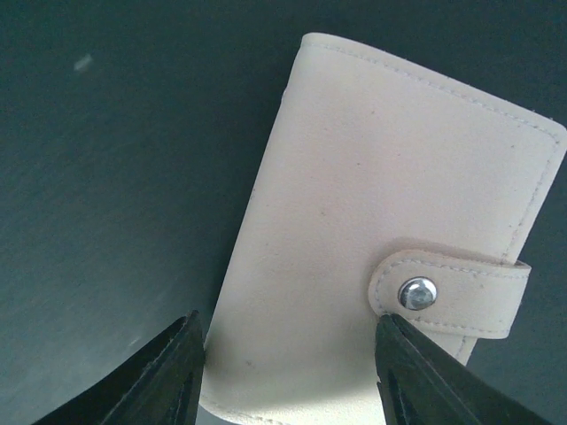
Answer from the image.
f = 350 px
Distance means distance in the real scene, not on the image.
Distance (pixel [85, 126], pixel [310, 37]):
2.7 inches
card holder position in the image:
[381, 177]
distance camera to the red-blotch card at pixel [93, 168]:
not in frame
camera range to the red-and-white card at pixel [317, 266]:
red-and-white card not visible
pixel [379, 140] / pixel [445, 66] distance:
1.4 inches
